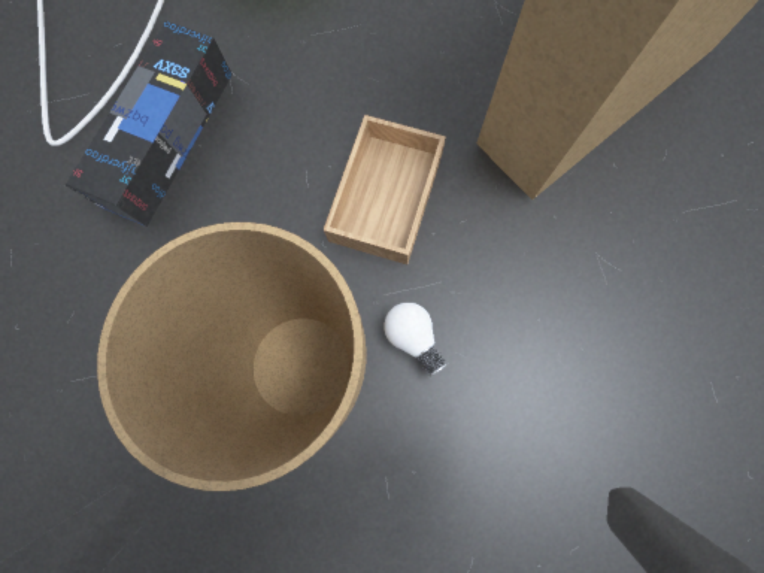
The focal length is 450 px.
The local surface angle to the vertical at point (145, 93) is 90 deg.
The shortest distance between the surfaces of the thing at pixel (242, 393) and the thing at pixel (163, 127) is 8.5 cm.
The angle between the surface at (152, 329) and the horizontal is 88 deg.
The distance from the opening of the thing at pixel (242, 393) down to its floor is 10.3 cm.
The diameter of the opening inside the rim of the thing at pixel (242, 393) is 7.2 cm.
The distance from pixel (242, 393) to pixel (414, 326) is 8.7 cm.
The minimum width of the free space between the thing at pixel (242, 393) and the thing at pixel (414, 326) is 1.6 cm.
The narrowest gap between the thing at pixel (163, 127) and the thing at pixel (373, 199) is 9.1 cm.
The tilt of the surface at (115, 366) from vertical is 1 deg.
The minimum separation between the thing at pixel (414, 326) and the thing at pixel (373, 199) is 2.3 cm.
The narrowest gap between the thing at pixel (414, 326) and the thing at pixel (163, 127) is 14.4 cm.
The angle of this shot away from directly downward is 13 deg.
